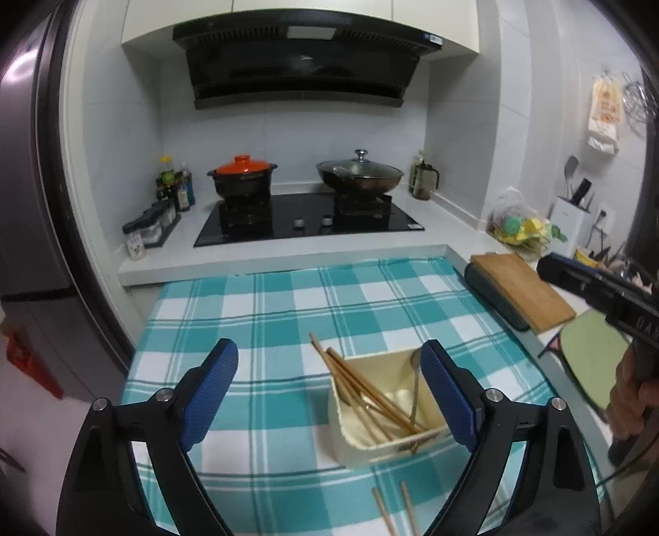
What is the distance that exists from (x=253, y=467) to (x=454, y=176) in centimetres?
116.5

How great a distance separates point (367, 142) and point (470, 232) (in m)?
0.623

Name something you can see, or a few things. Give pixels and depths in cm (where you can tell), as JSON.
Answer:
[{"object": "teal checked cloth", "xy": [268, 322], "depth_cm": 52.9}, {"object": "metal spoon", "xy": [415, 384]}, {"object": "green mat", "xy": [593, 359]}, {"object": "cream utensil holder", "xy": [371, 447], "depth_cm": 21.5}, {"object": "lidded wok", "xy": [359, 175], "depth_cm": 75.8}, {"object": "orange-lidded pot", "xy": [242, 177], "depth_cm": 73.6}]

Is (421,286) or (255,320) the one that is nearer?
(255,320)

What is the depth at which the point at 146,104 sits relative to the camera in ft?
2.057

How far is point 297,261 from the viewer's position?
0.676m

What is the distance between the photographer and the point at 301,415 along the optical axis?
35.9cm

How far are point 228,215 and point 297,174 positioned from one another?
0.452 meters

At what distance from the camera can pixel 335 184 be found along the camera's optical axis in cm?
82.7

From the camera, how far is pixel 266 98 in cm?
83.1

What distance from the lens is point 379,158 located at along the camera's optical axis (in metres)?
1.128

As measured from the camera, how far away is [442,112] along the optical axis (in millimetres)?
910

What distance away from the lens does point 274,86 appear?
0.778m

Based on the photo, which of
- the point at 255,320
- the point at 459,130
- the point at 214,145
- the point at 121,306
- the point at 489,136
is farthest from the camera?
the point at 214,145

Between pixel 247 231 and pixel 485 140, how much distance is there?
0.906 meters

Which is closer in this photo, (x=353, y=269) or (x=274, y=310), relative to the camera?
(x=274, y=310)

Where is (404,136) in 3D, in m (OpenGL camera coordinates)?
(0.375, 0.669, -1.078)

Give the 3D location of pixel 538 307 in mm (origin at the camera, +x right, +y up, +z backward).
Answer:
(511, -84, -453)
